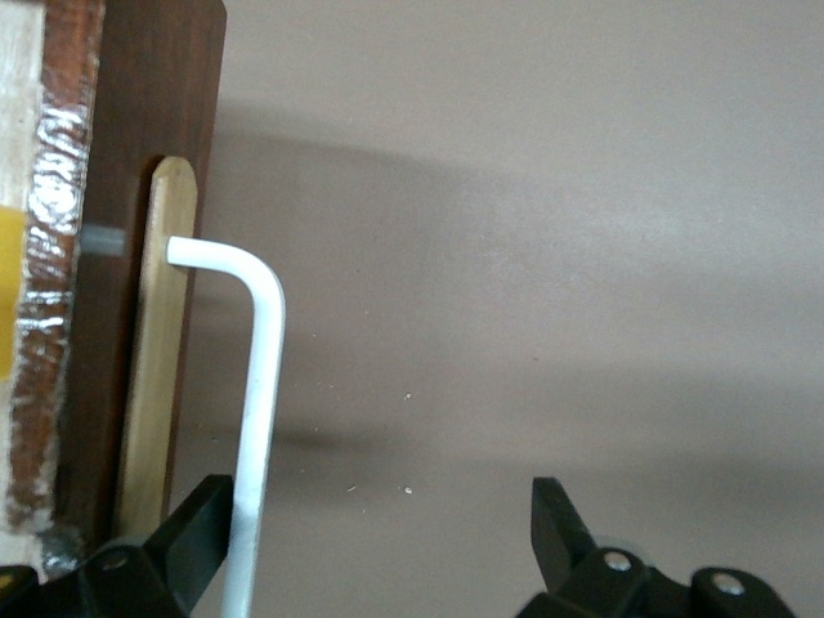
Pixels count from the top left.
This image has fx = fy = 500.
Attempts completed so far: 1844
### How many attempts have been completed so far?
1844 attempts

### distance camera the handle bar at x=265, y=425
The range from the camera to the handle bar at x=265, y=425 is 5.2 inches.

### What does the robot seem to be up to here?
Probably reaching for a handle

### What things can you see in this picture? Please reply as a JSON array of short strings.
["white bent handle", "light wooden strip", "dark brown wooden panel", "black gripper fingers", "grey surface", "yellow patch"]

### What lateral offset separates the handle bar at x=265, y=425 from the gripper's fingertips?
The side offset from the fingertips to the handle bar at x=265, y=425 works out to 1.2 inches left.

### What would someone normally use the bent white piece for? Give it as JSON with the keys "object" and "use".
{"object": "white handle", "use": "gripping to pull something open or push it closed"}

